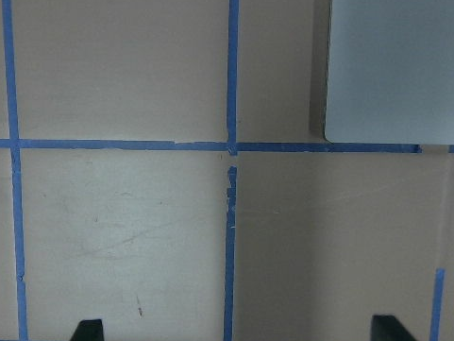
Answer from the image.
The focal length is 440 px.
The alignment correction needed for the notebook at pixel (x=414, y=36) in the gripper's frame is 206 millimetres right and 161 millimetres up.
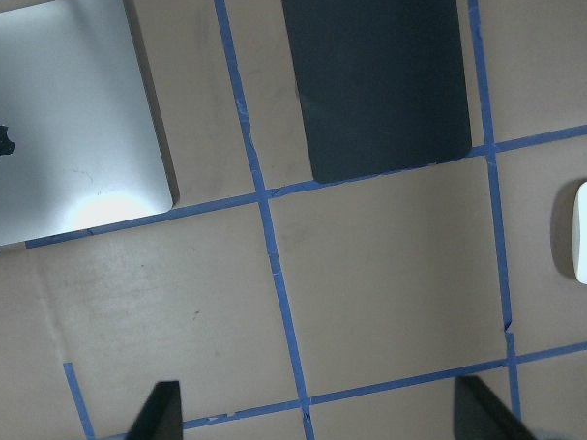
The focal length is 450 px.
The alignment correction needed for the notebook at pixel (x=57, y=130) in the gripper's frame is 229 millimetres left and 119 millimetres up.
